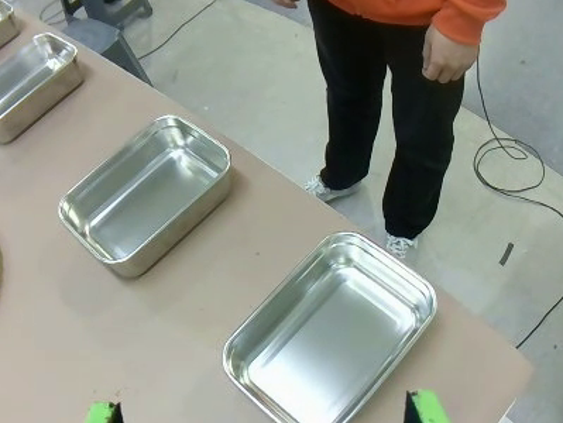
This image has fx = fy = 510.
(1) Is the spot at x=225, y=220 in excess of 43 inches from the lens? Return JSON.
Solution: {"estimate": false}
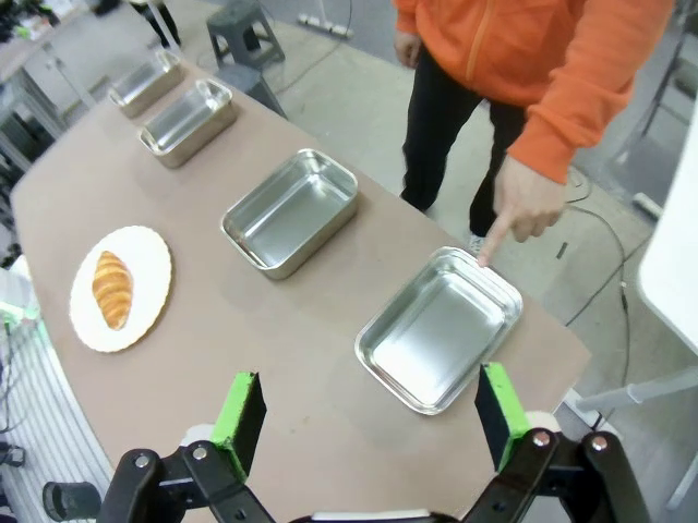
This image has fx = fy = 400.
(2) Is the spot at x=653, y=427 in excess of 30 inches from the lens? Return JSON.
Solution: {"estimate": true}
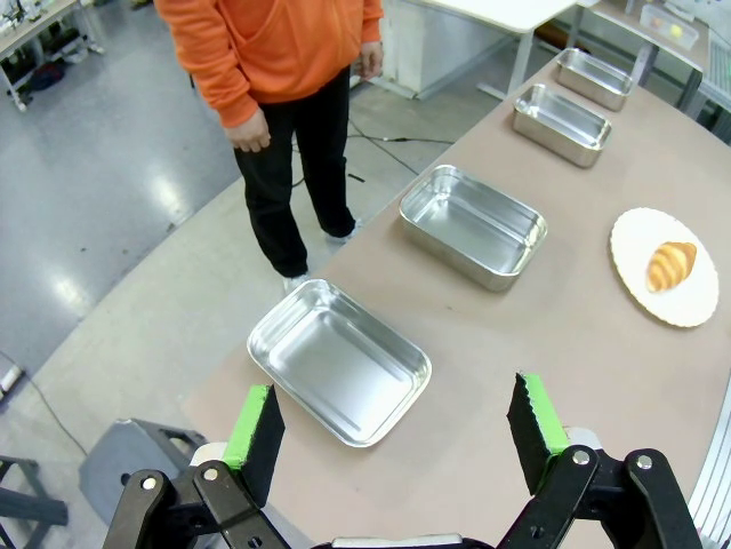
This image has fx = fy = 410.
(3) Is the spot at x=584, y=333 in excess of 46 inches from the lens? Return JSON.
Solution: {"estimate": false}
